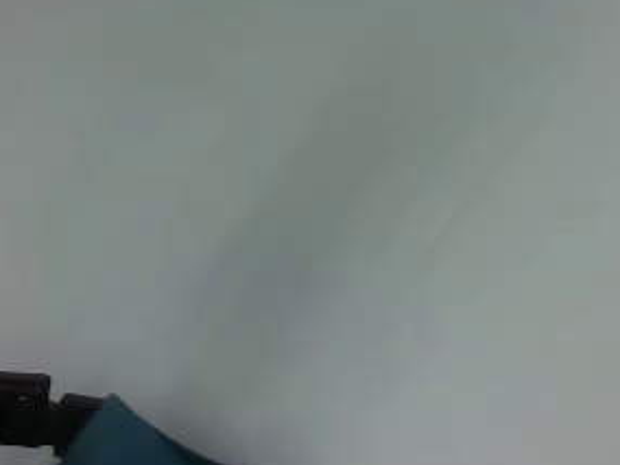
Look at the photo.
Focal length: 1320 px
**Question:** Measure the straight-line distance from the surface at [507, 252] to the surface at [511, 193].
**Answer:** 0.024 metres

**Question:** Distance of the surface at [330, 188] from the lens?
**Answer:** 0.452 metres

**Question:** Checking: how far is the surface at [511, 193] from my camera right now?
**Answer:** 0.398 metres

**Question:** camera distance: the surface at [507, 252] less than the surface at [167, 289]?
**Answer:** yes

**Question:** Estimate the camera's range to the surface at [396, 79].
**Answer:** 0.474 metres

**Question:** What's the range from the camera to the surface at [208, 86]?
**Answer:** 0.550 metres

